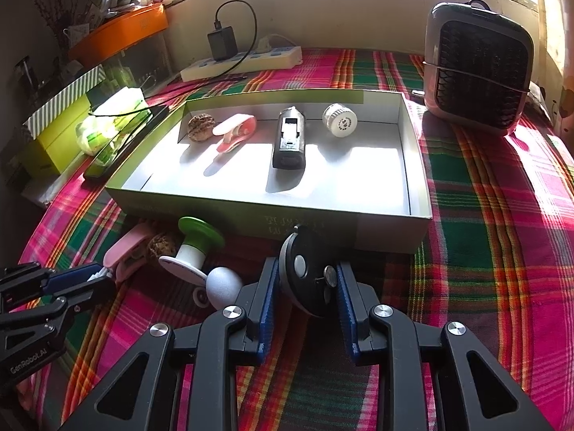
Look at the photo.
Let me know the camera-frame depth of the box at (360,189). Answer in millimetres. Approximately 173 millimetres.
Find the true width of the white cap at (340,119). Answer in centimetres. It measures about 3.1 centimetres.
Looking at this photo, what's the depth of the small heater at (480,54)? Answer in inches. That's 6.0 inches.
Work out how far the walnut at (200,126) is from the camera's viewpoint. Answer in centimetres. Approximately 22.5 centimetres.
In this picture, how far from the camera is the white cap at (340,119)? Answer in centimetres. 20.1 centimetres or so.
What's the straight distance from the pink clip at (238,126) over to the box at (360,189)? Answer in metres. It's about 0.128 metres.
